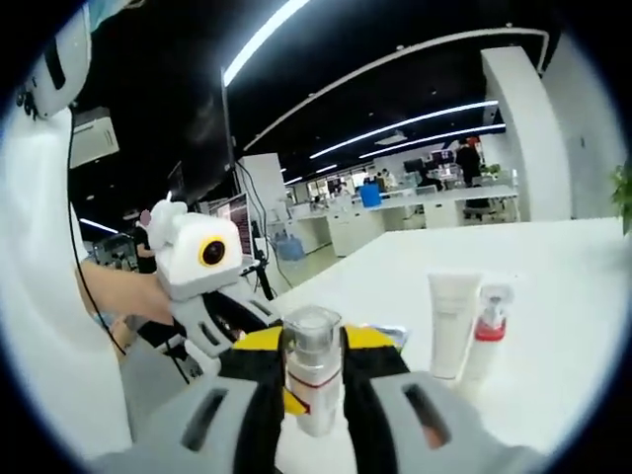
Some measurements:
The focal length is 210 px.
1. Find the depth of the spot at pixel (289, 129). I need it in m.
3.84m
2. Answer this for the image: the spot at pixel (452, 217) closer to the camera than the spot at pixel (282, 121)?
Yes
3. What is the Euclidean distance between the spot at pixel (282, 121) and the spot at pixel (467, 215)? I need it in m.
3.60m
